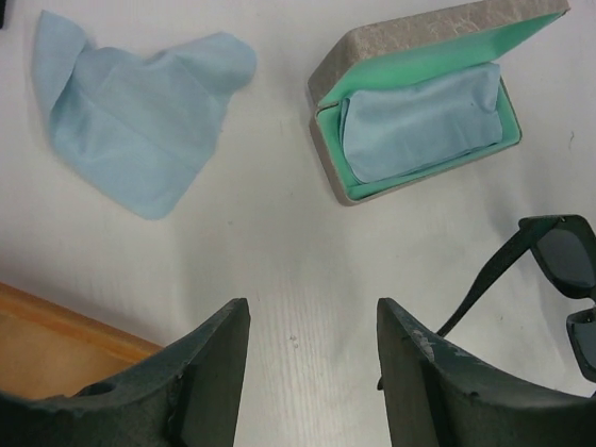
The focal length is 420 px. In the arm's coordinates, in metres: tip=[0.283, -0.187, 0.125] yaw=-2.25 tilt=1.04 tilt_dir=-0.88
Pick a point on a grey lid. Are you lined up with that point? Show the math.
Grey lid: at (407, 33)
Going straight down, the gripper lands at: (252, 308)
Error right in the picture ≈ 0.061 m
Error up in the picture ≈ 0.136 m
Picture right, in the arm's axes = (cos(yaw), sin(yaw)) = (cos(-2.25), sin(-2.25)) = (-0.628, -0.778)
Picture up, in the arm's axes = (-sin(yaw), cos(yaw)) = (0.778, -0.628)
Move = error right × picture right + error up × picture up = 0.061 × (-0.628, -0.778) + 0.136 × (0.778, -0.628) = (0.068, -0.133) m
Goal = tip + move = (0.283, -0.187) + (0.068, -0.133) = (0.351, -0.320) m
Length of the move = √(0.068² + (-0.133)²) = 0.149 m
Lined up (within 0.02 m)? 0.149 ≥ 0.02, so no
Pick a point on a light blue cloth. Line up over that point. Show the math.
Light blue cloth: at (134, 121)
Going straight down, the gripper lands at: (252, 308)
Error right in the picture ≈ -0.071 m
Error up in the picture ≈ 0.104 m
Picture right, in the arm's axes = (cos(yaw), sin(yaw)) = (cos(-2.25), sin(-2.25)) = (-0.628, -0.778)
Picture up, in the arm's axes = (-sin(yaw), cos(yaw)) = (0.778, -0.628)
Move = error right × picture right + error up × picture up = -0.071 × (-0.628, -0.778) + 0.104 × (0.778, -0.628) = (0.126, -0.010) m
Goal = tip + move = (0.283, -0.187) + (0.126, -0.010) = (0.409, -0.197) m
Length of the move = √(0.126² + (-0.010)²) = 0.126 m
Lined up before the move (within 0.02 m)? 0.126 ≥ 0.02, so no
